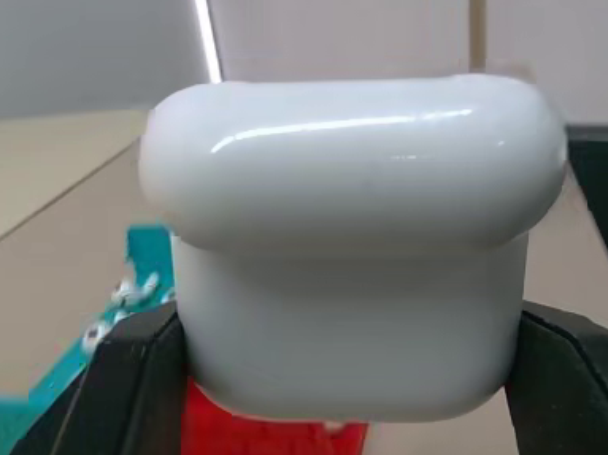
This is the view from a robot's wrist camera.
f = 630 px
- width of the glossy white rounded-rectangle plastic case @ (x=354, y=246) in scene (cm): 4.7
